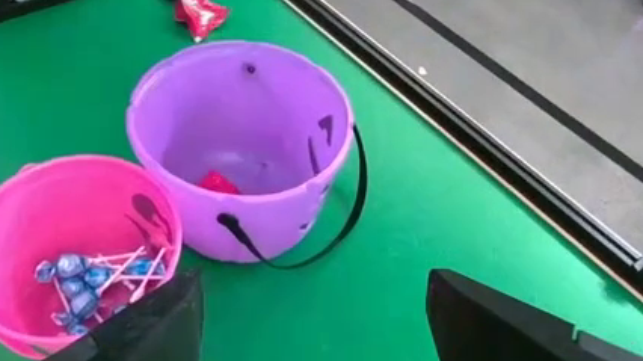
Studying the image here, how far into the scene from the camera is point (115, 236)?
412 mm

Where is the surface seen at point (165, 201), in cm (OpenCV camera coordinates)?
(-11.3, 1.5, 34.5)

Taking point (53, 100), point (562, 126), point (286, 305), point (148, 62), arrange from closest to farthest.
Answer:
point (286, 305)
point (53, 100)
point (148, 62)
point (562, 126)

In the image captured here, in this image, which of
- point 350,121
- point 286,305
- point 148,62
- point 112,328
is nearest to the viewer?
point 112,328

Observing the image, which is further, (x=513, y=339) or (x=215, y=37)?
(x=215, y=37)

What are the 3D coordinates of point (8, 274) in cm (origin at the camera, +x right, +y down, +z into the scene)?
(-23.4, 6.9, 34.1)

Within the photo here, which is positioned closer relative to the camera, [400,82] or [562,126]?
[400,82]

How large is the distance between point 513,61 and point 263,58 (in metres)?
1.954

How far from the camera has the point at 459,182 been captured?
55.0 cm

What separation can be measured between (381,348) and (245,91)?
0.863ft

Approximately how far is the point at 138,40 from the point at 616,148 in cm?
183.5

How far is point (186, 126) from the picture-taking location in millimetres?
460

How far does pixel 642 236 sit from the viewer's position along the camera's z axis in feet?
5.503

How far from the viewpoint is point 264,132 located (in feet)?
1.632

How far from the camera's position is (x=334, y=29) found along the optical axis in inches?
26.80

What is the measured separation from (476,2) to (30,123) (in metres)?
2.275

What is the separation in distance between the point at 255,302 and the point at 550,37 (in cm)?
228.1

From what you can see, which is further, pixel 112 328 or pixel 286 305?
pixel 286 305

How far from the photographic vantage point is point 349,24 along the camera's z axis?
2.221 feet

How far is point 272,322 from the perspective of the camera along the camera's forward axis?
420mm

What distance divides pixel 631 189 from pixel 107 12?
1.795m

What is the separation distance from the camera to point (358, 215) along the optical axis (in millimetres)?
500

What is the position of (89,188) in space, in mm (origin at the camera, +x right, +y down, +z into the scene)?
(-184, 6, 372)
